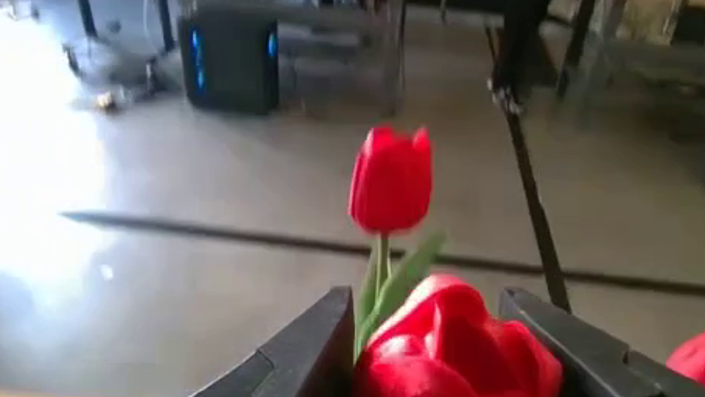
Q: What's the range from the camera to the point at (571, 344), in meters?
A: 0.07 m
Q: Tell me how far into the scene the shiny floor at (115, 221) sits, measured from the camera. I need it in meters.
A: 2.07 m
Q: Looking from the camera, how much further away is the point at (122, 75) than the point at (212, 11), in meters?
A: 0.52 m
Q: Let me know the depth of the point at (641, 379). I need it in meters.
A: 0.06 m
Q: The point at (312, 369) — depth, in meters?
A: 0.07 m
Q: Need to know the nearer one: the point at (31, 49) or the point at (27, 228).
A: the point at (27, 228)
